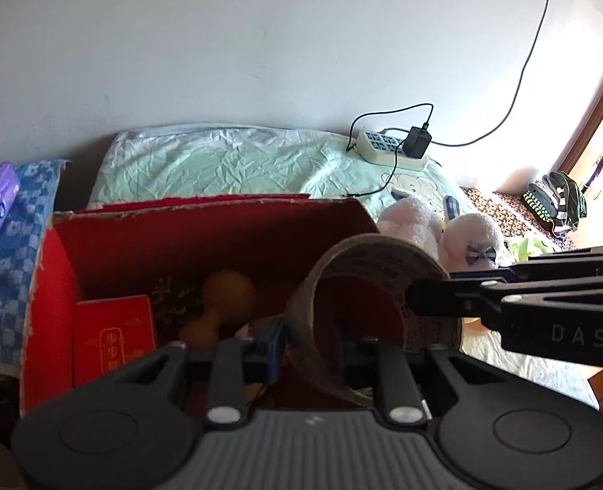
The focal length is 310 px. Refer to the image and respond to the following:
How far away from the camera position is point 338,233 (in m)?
0.343

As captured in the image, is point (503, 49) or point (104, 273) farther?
point (503, 49)

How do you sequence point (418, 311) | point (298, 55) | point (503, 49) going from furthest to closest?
point (503, 49) → point (298, 55) → point (418, 311)

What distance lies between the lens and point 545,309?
0.072 metres

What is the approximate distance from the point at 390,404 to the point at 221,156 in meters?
0.556

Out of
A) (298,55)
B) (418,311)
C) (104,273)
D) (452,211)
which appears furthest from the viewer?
(298,55)

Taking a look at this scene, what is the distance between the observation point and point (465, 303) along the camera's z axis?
12.0 centimetres

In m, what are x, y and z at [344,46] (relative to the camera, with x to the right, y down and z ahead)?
(0.086, -0.423, 0.560)

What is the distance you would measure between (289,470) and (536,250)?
1022 mm

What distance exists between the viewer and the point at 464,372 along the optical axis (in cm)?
7.7

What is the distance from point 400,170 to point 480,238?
0.391 meters

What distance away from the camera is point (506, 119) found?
2.705ft

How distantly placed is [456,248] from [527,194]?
1.181 m

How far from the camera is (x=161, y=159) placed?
19.73 inches

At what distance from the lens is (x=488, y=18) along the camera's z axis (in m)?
0.545

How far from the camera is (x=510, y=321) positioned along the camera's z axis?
8.5 cm

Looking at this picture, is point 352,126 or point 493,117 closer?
point 352,126

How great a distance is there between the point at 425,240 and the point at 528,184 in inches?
49.54

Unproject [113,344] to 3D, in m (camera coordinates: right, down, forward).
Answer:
(-0.167, 0.086, 0.228)

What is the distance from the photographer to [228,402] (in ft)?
0.210

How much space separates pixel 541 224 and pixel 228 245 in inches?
53.15

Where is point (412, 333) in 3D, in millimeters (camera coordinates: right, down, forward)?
(65, 53, 171)

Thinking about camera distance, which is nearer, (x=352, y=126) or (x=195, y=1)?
(x=195, y=1)
